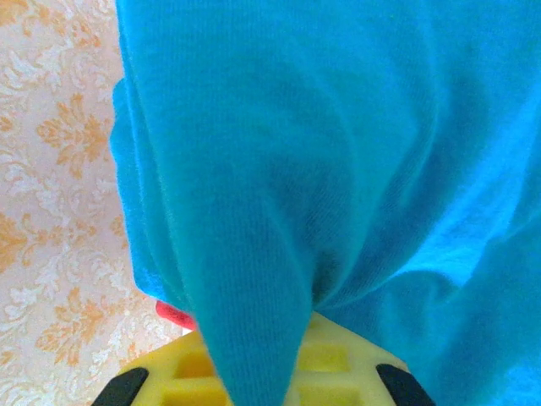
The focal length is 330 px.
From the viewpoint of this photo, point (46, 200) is 21.6 centimetres away.
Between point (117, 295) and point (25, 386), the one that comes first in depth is point (25, 386).
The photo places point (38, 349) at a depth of 21.9 centimetres.
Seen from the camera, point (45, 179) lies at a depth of 21.5 centimetres.
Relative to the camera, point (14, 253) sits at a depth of 20.0 centimetres.
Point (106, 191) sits 26.3 centimetres from the camera.
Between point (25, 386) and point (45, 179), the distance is 13.3 centimetres.
